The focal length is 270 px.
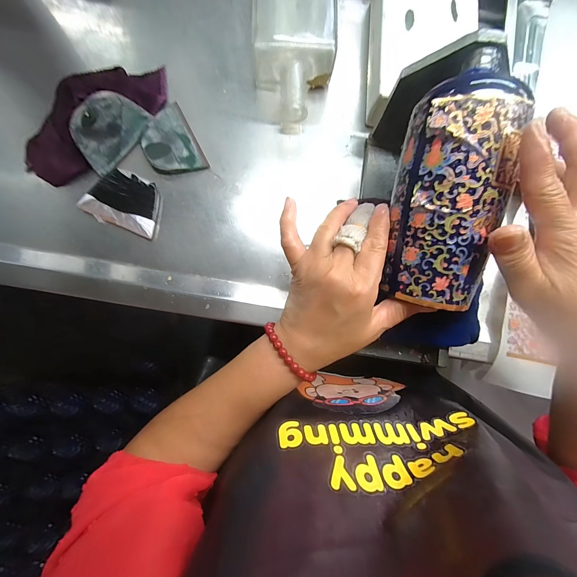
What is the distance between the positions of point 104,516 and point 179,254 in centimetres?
23.0

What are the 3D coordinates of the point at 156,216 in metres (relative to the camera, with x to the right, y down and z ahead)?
(-0.148, -0.080, 0.307)

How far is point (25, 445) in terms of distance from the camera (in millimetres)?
689

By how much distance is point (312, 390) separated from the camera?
0.280m

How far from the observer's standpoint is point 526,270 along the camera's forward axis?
18.1 centimetres

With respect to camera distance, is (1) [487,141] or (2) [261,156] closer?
(1) [487,141]

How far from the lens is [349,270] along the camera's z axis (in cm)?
20.8

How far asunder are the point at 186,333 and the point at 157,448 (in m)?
0.673

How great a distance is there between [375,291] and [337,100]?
0.263 m

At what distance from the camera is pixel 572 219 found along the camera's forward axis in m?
0.172

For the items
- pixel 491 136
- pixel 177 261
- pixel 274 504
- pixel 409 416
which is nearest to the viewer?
pixel 274 504

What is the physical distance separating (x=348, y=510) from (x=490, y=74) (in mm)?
310

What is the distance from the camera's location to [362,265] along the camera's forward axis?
0.210 m

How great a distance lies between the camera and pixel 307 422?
214 millimetres

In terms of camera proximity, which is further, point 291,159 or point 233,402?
point 291,159

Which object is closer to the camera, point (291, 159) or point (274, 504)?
point (274, 504)

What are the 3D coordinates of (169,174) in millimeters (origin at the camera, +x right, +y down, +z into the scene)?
(-135, -129, 310)

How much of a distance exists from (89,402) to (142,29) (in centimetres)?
80.8

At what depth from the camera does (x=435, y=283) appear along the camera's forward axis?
20.5 cm

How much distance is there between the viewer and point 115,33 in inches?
12.89

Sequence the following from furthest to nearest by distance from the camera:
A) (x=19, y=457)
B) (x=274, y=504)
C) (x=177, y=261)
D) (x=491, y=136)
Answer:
(x=19, y=457) > (x=177, y=261) > (x=491, y=136) > (x=274, y=504)

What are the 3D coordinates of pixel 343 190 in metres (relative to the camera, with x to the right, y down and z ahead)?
(0.066, -0.117, 0.326)

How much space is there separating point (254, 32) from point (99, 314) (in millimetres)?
715
